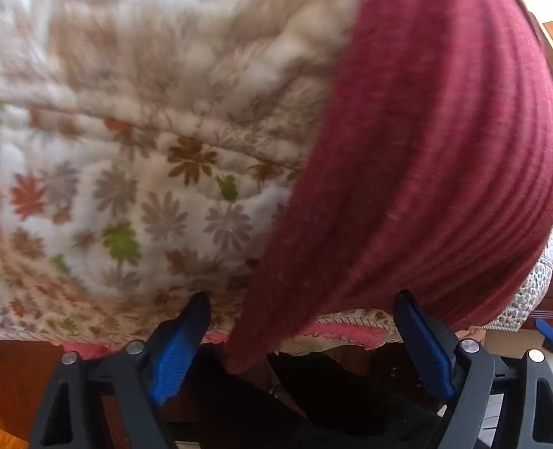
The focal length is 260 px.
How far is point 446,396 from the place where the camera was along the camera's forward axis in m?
0.05

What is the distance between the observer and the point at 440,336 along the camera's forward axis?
0.07m

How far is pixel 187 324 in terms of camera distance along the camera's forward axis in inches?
3.31

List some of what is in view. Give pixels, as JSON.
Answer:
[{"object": "maroon knitted garment", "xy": [438, 145]}, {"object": "white quilt", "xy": [132, 187]}]

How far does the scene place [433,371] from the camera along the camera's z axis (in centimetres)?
6.4

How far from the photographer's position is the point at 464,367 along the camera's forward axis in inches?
2.24

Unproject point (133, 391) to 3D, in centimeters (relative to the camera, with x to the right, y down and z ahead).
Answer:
(-4.2, 4.7, 5.5)

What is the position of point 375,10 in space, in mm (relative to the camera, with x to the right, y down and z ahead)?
(25, -57, 48)

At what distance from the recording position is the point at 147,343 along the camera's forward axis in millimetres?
74

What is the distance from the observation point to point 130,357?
0.217ft

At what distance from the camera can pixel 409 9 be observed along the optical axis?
46mm
